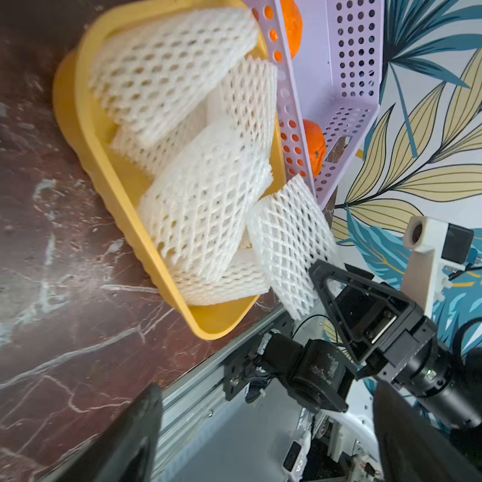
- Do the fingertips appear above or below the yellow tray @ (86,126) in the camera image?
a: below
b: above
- a: below
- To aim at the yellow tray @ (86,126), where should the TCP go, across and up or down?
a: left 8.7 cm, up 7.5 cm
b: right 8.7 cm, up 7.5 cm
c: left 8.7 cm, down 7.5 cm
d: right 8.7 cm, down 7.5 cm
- a: left 8.7 cm, up 7.5 cm
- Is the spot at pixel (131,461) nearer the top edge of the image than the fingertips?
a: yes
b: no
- b: no
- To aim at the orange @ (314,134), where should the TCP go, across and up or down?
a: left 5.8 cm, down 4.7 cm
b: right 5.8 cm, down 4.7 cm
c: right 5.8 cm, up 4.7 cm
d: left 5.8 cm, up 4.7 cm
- c: right 5.8 cm, up 4.7 cm
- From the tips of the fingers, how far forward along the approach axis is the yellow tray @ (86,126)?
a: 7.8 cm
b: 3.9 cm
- a: 7.8 cm
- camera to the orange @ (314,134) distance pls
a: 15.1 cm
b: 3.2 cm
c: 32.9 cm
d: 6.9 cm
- c: 32.9 cm
